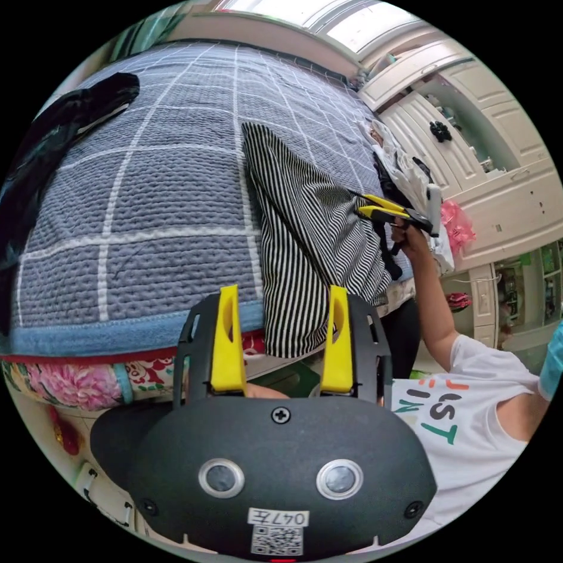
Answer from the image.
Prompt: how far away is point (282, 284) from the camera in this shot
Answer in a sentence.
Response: I'd estimate 19 cm.

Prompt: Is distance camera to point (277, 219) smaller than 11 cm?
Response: no

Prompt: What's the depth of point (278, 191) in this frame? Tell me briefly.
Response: About 20 cm.

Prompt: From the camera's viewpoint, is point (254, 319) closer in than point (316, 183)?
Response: yes

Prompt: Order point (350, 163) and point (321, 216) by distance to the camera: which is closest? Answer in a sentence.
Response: That's point (321, 216).

